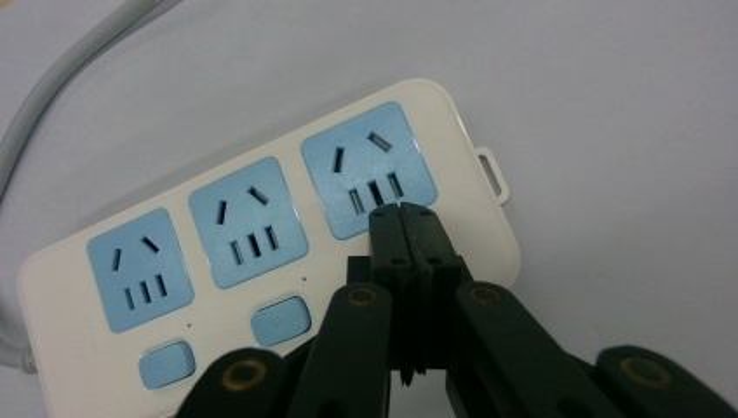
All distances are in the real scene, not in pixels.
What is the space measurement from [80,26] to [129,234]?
121mm

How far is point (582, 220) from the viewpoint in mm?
131

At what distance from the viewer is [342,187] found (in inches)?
4.58

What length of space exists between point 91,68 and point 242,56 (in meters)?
0.076

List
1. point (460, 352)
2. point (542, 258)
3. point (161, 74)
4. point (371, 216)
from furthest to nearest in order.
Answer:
point (161, 74), point (542, 258), point (371, 216), point (460, 352)

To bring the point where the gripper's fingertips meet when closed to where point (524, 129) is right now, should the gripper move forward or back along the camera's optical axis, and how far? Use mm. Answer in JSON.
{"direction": "forward", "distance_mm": 24}

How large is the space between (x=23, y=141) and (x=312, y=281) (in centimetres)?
16.5

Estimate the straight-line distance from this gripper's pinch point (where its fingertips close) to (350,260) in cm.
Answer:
2.8

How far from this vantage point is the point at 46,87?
174mm

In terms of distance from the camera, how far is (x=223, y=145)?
0.519ft

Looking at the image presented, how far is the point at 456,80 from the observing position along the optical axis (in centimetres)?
14.4

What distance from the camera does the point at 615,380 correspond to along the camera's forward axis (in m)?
0.053

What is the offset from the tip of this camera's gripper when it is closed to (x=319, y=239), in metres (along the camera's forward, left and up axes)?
(0.003, 0.025, -0.002)

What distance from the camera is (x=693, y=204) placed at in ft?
0.413

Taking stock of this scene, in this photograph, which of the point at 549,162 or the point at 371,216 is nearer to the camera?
the point at 371,216

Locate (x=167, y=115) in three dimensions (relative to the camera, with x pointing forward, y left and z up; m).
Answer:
(0.164, 0.088, 0.041)

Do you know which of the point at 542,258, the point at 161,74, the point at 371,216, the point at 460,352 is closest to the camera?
the point at 460,352

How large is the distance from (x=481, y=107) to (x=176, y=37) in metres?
0.136

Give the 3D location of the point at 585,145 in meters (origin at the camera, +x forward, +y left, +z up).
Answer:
(0.133, -0.077, 0.023)

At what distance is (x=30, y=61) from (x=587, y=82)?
24.8cm

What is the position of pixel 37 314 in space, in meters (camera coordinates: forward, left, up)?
(0.132, 0.117, -0.037)

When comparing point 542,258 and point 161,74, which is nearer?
point 542,258

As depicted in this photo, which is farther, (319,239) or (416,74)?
(416,74)

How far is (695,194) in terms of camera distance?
0.414 ft

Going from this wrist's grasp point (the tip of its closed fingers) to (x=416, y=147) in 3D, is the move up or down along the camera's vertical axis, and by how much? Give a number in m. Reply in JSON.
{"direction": "up", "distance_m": 0.026}

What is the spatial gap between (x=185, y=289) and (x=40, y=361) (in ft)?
0.200

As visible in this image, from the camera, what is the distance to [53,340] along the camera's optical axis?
0.130 m
